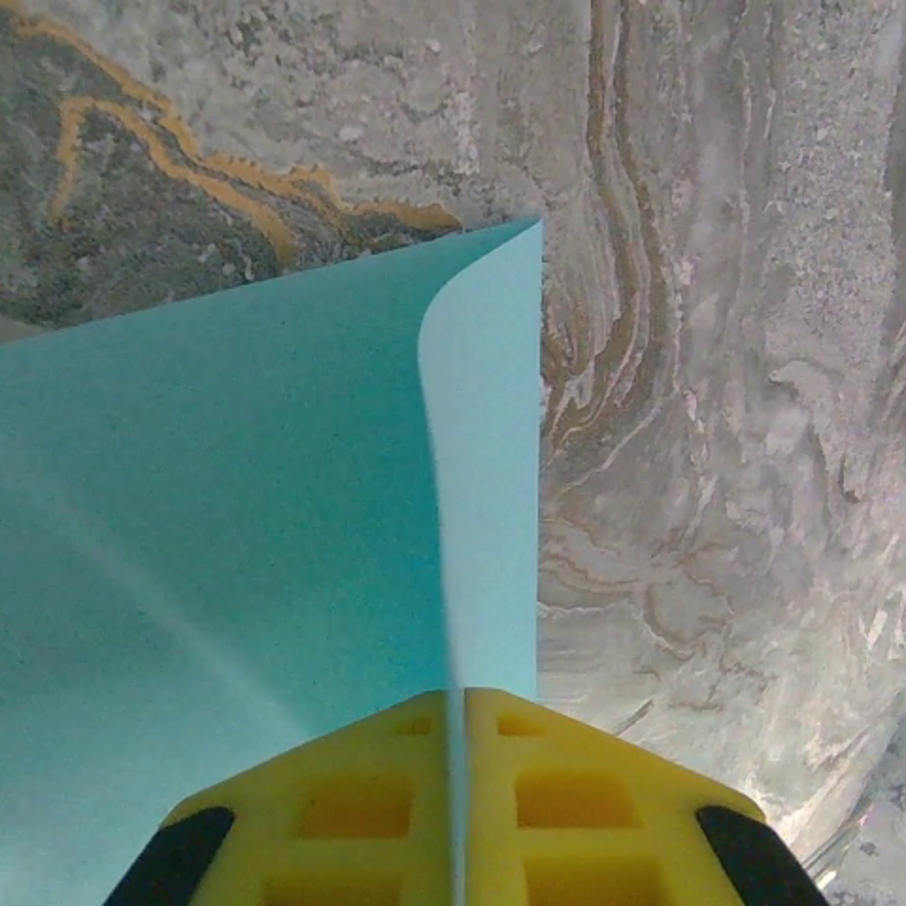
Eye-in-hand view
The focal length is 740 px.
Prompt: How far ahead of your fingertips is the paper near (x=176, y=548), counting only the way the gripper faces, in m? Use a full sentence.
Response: To be level with the paper near (x=176, y=548), the gripper must still advance 0.007 m.

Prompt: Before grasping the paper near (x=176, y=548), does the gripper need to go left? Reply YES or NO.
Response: YES

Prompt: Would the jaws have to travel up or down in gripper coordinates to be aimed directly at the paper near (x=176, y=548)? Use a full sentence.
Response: In the gripper's own frame, the vertical direction toward the paper near (x=176, y=548) is up.

